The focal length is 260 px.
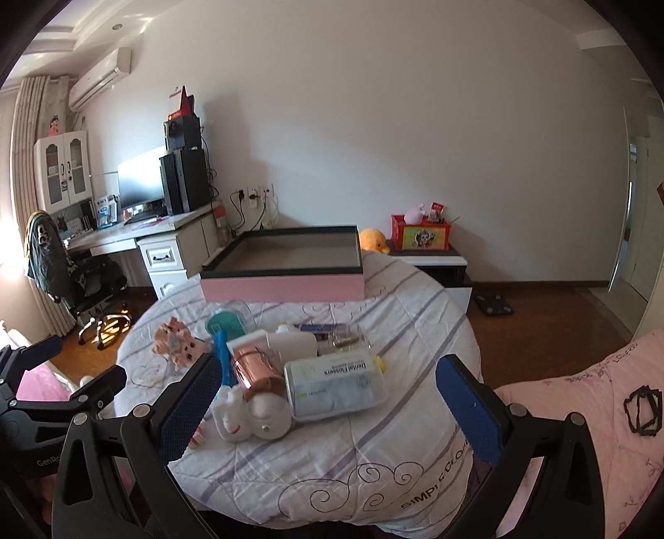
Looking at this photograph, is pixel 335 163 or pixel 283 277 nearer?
pixel 283 277

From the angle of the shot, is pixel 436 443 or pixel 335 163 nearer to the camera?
pixel 436 443

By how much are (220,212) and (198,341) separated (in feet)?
4.516

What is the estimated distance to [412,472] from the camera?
0.167 metres

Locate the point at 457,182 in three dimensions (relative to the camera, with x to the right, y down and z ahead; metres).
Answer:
(0.829, -0.646, 1.384)

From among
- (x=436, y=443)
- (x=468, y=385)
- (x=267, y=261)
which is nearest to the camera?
(x=468, y=385)

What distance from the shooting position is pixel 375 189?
4.778 ft

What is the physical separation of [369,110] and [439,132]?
446mm

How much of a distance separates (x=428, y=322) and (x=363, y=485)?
0.237m

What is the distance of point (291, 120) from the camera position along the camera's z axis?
1.288m

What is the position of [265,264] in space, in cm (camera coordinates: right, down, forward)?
(-13.5, -4.2, 54.5)

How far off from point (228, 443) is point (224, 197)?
161.3cm

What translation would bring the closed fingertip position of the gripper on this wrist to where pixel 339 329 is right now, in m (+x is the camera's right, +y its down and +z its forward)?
(0.014, 0.021, 0.191)

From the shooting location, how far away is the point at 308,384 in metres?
0.215

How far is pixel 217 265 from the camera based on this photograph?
0.467 metres

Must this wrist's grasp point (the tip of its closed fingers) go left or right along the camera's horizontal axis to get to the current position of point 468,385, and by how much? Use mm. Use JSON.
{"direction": "right", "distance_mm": 51}

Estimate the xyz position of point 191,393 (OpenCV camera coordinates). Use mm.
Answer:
(-50, 41, 79)

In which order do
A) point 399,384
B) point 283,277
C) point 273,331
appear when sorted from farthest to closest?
point 283,277 > point 273,331 > point 399,384

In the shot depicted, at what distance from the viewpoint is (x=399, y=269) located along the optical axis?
48.8cm

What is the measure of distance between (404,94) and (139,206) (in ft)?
6.635

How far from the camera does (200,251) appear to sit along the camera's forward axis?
1322mm

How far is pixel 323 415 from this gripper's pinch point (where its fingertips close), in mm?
110

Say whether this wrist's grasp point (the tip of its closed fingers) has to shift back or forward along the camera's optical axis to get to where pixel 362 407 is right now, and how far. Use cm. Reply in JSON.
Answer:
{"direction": "forward", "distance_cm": 8.0}

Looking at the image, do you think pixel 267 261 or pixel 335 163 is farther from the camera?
pixel 335 163

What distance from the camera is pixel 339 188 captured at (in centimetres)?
147.1

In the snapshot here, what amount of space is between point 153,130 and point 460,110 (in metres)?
2.100

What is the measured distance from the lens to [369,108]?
1234mm
